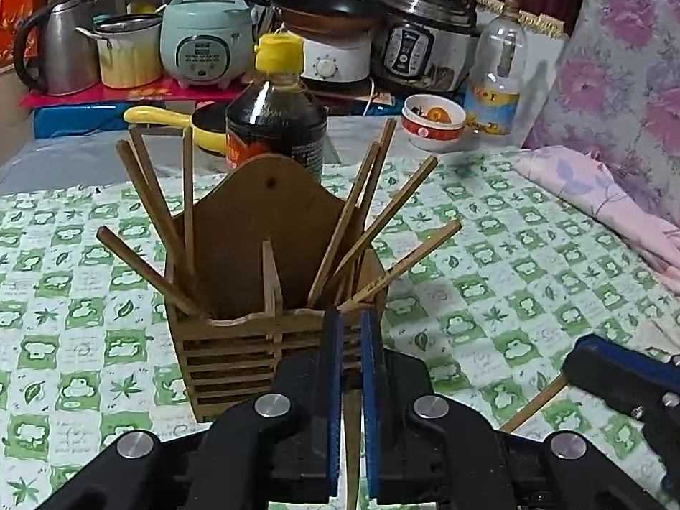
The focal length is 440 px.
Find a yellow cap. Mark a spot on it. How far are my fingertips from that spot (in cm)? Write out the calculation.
Where the fingertips would meet: pixel (351, 324), depth: about 13.1 cm
Yellow cap: pixel (279, 49), depth: about 28.1 cm
Forward = object depth - fingertip depth = 28.1 - 13.1 = 15.0 cm
Right of the fingertips: about -4.8 cm
Down from the fingertips: about -14.2 cm
Total distance = sqrt(forward^2 + right^2 + down^2) = sqrt(15.0^2 + (-4.8)^2 + (-14.2)^2) = 21.2 cm
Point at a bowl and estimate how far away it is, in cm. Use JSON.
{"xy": [431, 120], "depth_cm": 81.6}
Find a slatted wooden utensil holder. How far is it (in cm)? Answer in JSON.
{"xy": [263, 227], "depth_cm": 30.8}
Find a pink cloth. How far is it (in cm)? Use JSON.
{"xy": [583, 182], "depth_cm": 66.9}
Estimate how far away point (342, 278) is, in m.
0.332
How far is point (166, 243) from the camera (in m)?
0.260
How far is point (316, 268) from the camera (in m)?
0.338
